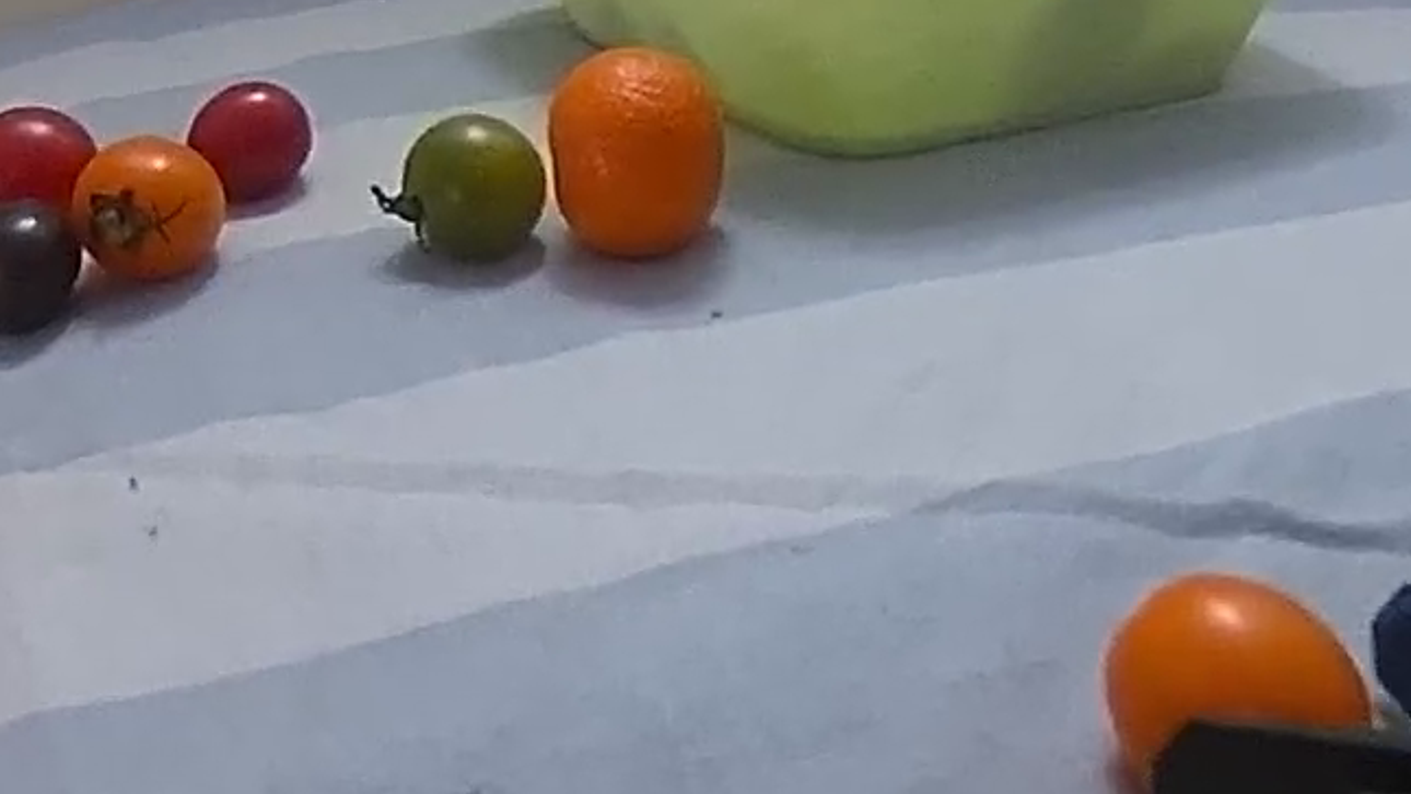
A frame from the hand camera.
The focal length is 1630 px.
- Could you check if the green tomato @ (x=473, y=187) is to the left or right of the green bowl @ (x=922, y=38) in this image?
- Left
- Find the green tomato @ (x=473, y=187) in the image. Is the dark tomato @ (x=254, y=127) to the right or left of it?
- Left
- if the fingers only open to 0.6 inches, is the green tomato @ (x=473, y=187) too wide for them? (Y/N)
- Y
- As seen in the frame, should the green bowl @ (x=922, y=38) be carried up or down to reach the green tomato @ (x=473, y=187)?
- Down
